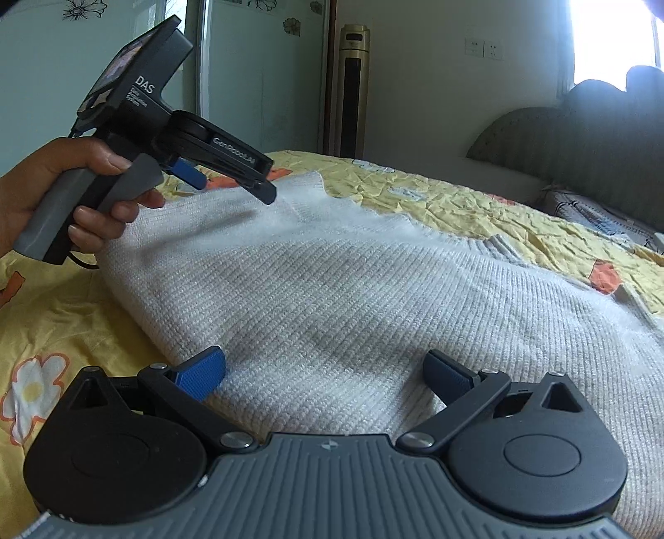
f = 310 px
Work out how far the bed at (x=477, y=199) is from the camera's viewpoint. Measure in millimetres. Just the number. 531
please estimate depth for the cream knit sweater at (x=332, y=290)
Measure in millimetres. Just the number. 185
From this vantage point, how far off is pixel (x=521, y=127)? Measure in millimetres. Just the number. 1032
At what distance from the camera does pixel (x=352, y=475) appear? Measure in millimetres. Just the number. 48
For this image, is the camera closer to pixel (x=152, y=137) or not, when compared with pixel (x=360, y=103)? (Y/N) Y
For pixel (x=423, y=120) and pixel (x=108, y=356), whose distance to the camera is larger? pixel (x=423, y=120)
Let me know the depth of pixel (x=512, y=118). Measure in millimetres. Just the number. 1037
Distance, the bed at (x=477, y=199) to the cream knit sweater at (x=332, y=290)? Measure in millimetres. Just the number. 476
